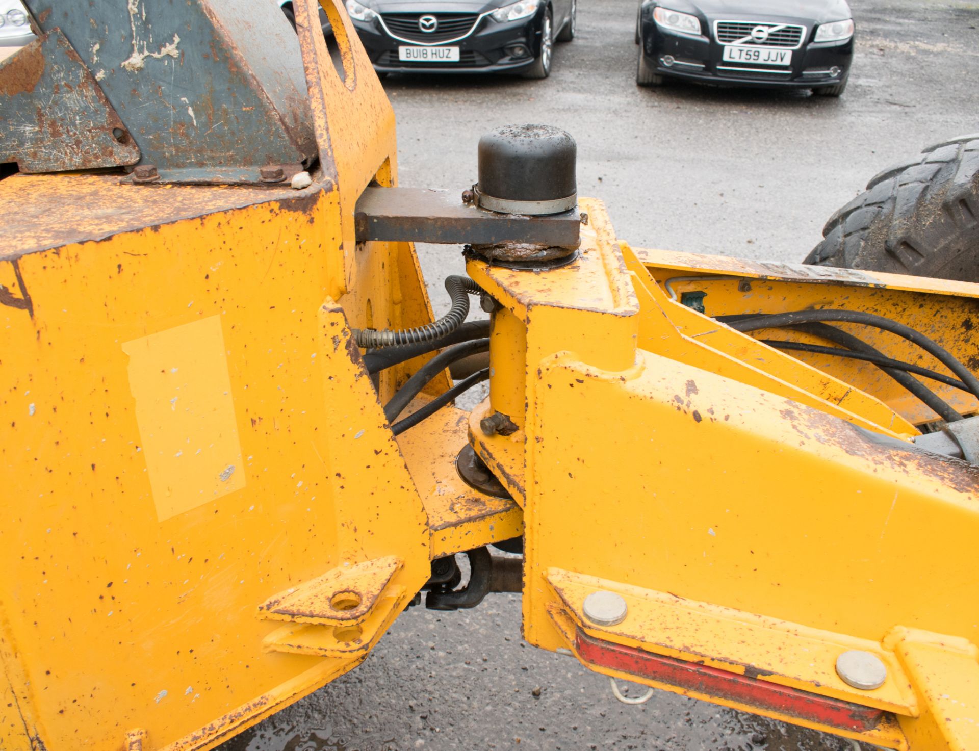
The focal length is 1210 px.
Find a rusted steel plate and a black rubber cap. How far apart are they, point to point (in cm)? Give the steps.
Rusted steel plate: at (727, 684), depth: about 208.8 cm
Black rubber cap: at (526, 163), depth: about 208.2 cm
Offset in the image plane: about 96.6 cm
Depth offset = 208.8 - 208.2 = 0.6 cm
Distance = sqrt(offset in the image plane^2 + depth offset^2) = sqrt(96.6^2 + 0.6^2) = 96.6 cm
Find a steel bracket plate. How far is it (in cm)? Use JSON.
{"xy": [454, 221], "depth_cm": 213.0}
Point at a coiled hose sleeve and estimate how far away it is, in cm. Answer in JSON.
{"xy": [430, 329], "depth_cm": 222.7}
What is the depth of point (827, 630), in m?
2.101
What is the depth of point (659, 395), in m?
2.006
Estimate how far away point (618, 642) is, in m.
2.097
